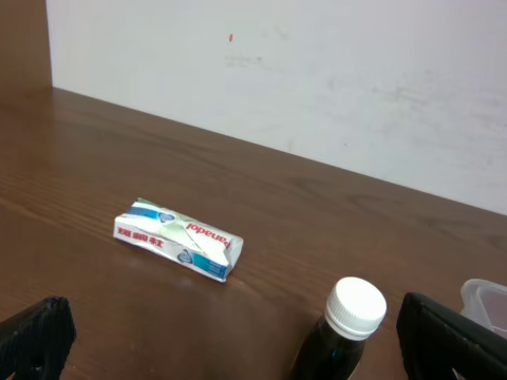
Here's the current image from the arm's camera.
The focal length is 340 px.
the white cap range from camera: 18.3 centimeters
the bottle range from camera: 19.1 centimeters
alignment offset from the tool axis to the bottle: 5.9 centimeters right, 9.1 centimeters down
